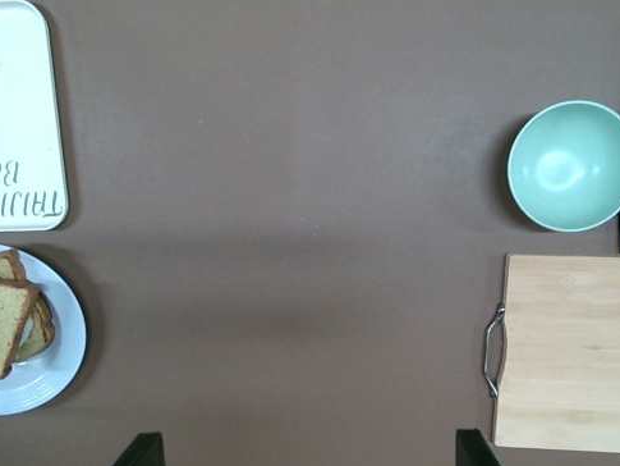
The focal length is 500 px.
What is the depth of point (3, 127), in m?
0.591
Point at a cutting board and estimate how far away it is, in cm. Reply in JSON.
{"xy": [606, 365], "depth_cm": 57.6}
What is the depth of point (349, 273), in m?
0.592
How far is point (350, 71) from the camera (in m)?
0.556
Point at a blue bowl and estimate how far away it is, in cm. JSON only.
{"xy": [573, 172], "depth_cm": 54.9}
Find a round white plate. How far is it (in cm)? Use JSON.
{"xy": [36, 380], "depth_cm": 61.4}
